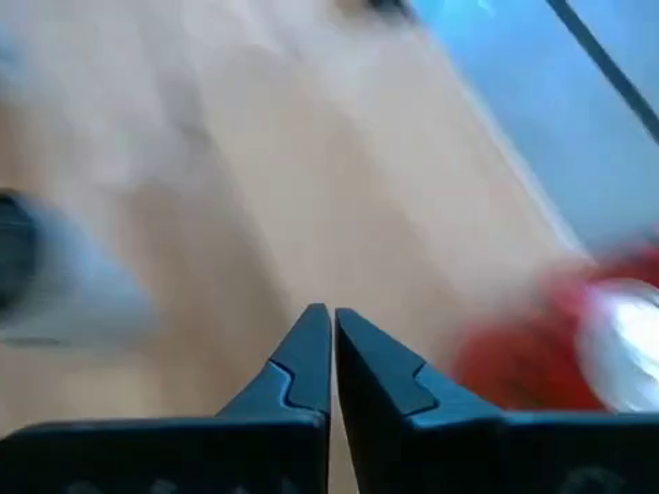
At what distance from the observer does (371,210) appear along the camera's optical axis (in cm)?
30.7

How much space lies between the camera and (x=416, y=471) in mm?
55

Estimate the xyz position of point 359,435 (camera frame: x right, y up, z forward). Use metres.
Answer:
(0.005, -0.034, 0.081)

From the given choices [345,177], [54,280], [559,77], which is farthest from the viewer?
[559,77]

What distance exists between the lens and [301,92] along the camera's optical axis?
1.076 feet

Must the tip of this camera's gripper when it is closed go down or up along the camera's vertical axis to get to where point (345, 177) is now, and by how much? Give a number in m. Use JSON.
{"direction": "up", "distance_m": 0.067}

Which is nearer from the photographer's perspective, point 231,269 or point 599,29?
point 231,269

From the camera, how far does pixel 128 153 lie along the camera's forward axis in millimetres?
339

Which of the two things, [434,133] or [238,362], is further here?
[434,133]

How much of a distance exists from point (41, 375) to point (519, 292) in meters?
0.322

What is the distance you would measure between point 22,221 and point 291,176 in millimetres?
176

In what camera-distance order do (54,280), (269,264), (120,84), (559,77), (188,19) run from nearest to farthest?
1. (54,280)
2. (269,264)
3. (120,84)
4. (188,19)
5. (559,77)

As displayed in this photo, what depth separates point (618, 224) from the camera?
1.434 meters

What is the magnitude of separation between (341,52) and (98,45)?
0.680 ft

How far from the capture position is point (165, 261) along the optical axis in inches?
12.52

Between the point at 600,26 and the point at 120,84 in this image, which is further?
the point at 600,26

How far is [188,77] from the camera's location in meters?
0.369

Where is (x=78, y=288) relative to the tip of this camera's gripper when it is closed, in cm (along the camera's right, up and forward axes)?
(-10.5, 0.2, 6.5)

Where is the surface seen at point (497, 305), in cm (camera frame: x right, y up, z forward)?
(10.9, -3.8, 30.0)

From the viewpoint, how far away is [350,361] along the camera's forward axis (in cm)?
8.3

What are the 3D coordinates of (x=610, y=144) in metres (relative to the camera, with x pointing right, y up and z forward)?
(0.926, 0.339, 1.536)

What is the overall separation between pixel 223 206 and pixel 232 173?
4.6 centimetres

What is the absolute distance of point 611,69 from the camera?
165.3cm

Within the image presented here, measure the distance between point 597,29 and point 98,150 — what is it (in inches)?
76.56

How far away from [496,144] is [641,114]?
1624 mm

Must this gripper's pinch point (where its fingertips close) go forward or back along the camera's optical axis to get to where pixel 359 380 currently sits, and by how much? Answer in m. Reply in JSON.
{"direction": "back", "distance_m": 0.031}

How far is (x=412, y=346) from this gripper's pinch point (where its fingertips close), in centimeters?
18.4
